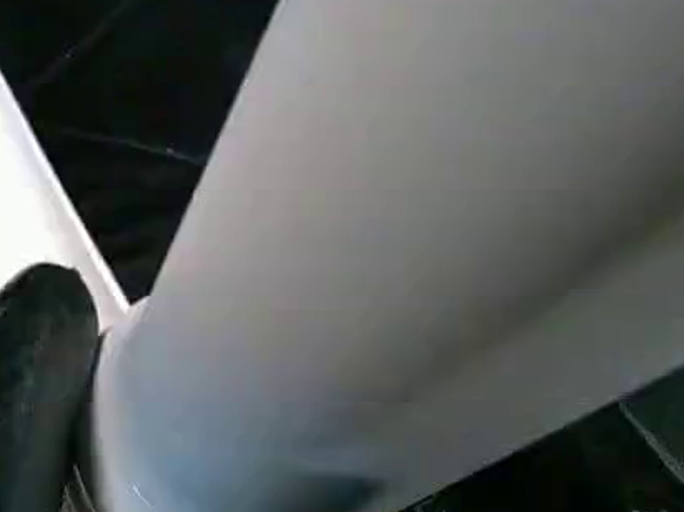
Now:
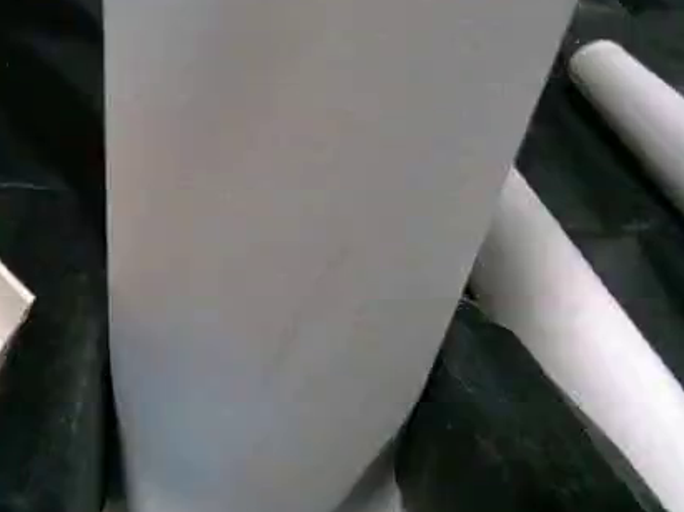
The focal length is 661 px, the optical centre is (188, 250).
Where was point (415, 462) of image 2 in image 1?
on the gripper
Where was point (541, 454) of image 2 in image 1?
on the gripper
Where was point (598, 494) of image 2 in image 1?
on the gripper
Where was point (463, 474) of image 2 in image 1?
on the gripper
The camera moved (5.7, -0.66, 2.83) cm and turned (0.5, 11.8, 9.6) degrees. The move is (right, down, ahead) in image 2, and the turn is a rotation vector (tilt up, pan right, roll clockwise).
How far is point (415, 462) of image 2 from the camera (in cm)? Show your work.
Match in image 1: it moves with the camera, so can't triangulate
Depth by eye ~ 7.4 cm
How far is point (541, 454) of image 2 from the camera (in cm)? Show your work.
Match in image 1: it moves with the camera, so can't triangulate
Depth by eye ~ 5.9 cm
